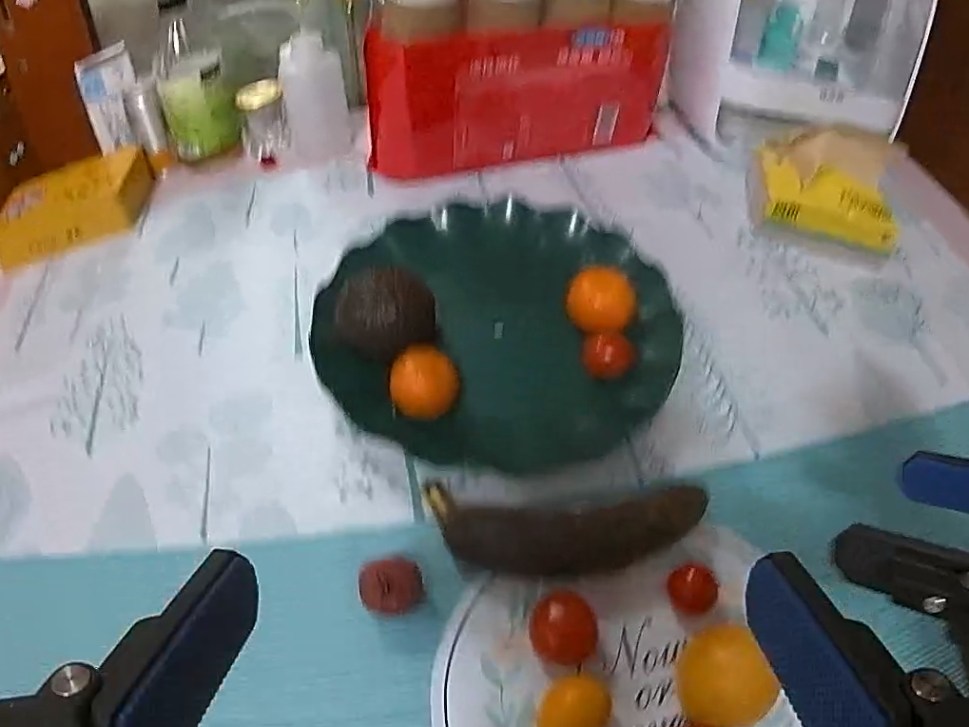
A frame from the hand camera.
What does the dark avocado seen at (384, 310) measure across in cm?
6.0 cm
Can you measure the dark avocado seen at (384, 310) to the red tomato seen at (564, 624) in cm?
19.5 cm
What would you say the width of the dark green scalloped plate seen at (500, 263) is in cm?
23.9 cm
